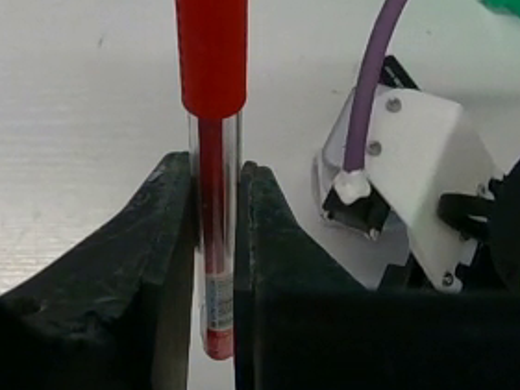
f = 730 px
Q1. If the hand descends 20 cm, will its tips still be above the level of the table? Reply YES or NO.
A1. YES

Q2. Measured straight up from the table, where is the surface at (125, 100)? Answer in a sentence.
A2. Its height is 0.0 cm.

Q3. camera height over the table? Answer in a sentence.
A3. It's 39.7 cm up.

